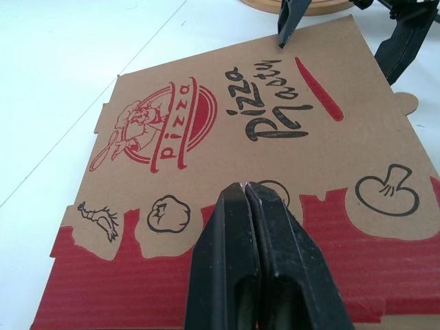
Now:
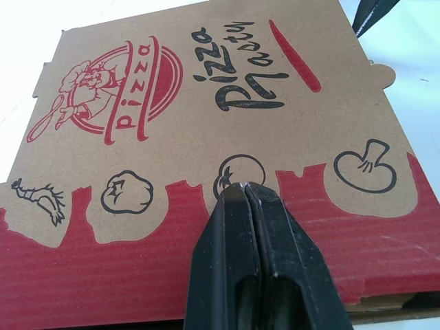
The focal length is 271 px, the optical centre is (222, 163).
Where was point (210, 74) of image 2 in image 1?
[241, 108]
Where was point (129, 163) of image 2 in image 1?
[171, 189]
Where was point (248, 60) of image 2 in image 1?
[275, 94]
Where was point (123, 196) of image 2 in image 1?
[165, 217]
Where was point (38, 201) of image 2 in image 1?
[97, 220]
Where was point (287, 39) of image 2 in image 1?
[312, 74]
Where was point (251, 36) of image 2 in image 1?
[279, 72]
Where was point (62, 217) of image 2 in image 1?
[116, 235]
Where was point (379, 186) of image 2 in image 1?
[400, 209]
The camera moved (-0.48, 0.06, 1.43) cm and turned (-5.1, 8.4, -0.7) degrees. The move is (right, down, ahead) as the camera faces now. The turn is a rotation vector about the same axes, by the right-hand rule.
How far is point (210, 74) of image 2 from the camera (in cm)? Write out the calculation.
Match in image 1: (241, 108)
Lens distortion: small
Corrected for the turn = (241, 108) rotated by (5.1, -8.4, 0.7) degrees = (202, 82)
Parallax in x = 202 - 210 = -8 px, too small to triangulate
Depth by eye: about 14.1 cm
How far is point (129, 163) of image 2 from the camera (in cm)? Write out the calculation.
Match in image 1: (171, 189)
Lens distortion: small
Corrected for the turn = (171, 189) rotated by (5.1, -8.4, 0.7) degrees = (129, 164)
Parallax in y = 164 - 163 = 1 px, too small to triangulate
Depth by eye: about 11.9 cm
